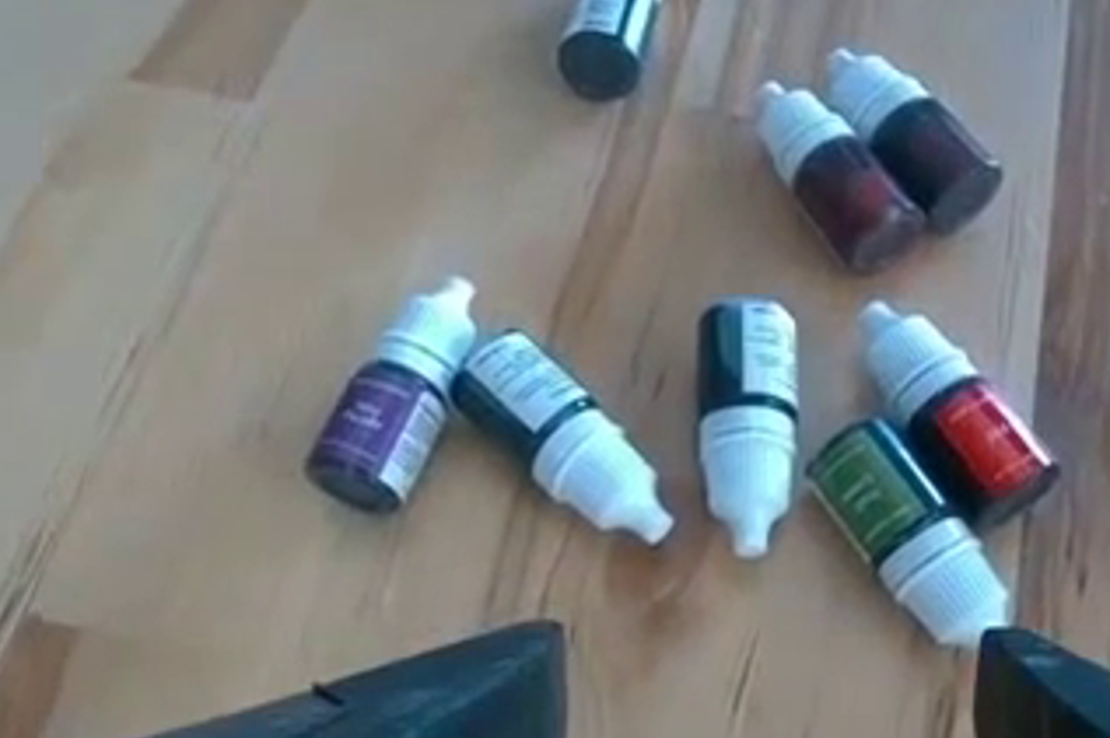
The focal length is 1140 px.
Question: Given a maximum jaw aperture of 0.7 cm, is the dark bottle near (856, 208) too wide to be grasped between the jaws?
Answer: Yep

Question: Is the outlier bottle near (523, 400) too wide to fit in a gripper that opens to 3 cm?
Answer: Nope

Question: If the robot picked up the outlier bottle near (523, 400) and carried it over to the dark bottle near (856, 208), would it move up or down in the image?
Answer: up

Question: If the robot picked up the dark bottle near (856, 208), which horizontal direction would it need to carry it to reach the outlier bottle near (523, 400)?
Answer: left

